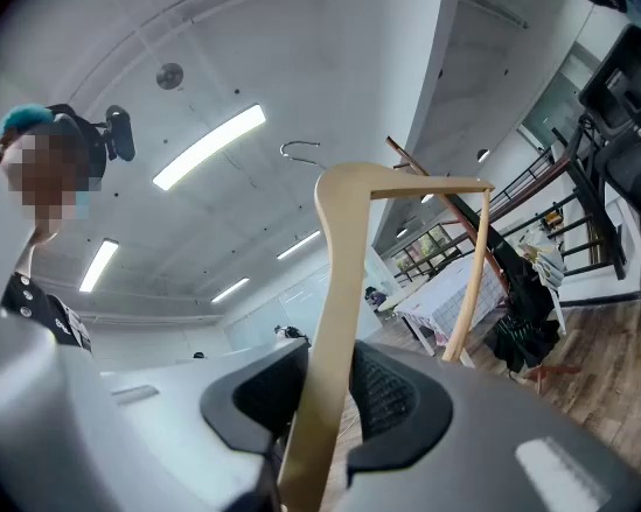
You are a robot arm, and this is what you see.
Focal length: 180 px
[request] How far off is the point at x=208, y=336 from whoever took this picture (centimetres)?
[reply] Roughly 448 cm from the viewpoint.
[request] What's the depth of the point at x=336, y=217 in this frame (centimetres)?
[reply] Depth: 12 cm.
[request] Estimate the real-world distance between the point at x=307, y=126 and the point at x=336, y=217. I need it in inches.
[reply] Close to 117 in.
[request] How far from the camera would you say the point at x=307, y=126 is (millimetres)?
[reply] The point at x=307, y=126 sits about 2357 mm away.
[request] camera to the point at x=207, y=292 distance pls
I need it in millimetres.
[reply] It's 4807 mm away.
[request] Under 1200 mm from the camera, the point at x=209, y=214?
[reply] no
